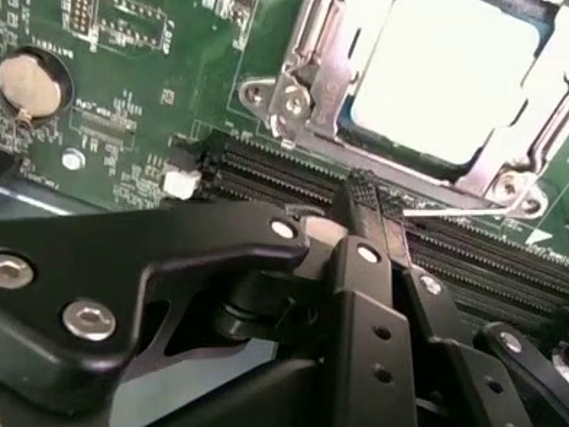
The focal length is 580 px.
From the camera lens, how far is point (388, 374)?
8.1 centimetres

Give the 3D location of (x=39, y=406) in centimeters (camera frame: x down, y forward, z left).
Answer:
(2.3, 7.0, 3.0)

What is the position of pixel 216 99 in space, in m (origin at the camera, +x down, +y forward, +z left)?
(-0.035, 0.181, 0.021)

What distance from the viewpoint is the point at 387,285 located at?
10.9cm

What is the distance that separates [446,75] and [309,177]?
0.054 meters

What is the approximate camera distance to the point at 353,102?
16.6 cm

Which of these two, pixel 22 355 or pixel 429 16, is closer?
pixel 22 355

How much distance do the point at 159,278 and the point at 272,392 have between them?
25 millimetres

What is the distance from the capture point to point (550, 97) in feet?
0.511

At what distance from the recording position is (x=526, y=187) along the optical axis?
0.567 feet

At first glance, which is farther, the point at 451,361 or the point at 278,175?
the point at 278,175

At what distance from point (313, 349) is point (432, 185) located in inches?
3.96

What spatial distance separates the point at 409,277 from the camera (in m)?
0.121

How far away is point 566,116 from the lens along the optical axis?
15.8 cm

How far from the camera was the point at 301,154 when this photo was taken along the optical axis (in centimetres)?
18.5

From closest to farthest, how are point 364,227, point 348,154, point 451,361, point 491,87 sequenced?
point 451,361 → point 364,227 → point 491,87 → point 348,154

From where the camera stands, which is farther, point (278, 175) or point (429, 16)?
point (278, 175)

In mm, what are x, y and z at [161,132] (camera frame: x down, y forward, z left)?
(-26, 191, 40)

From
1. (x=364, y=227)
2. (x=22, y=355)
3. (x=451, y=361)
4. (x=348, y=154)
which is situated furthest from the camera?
(x=348, y=154)

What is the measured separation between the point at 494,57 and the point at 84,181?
141 millimetres

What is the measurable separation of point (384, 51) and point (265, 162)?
5.2 centimetres

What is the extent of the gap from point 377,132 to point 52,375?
123 mm

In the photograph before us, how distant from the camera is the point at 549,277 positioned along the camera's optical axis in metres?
0.191
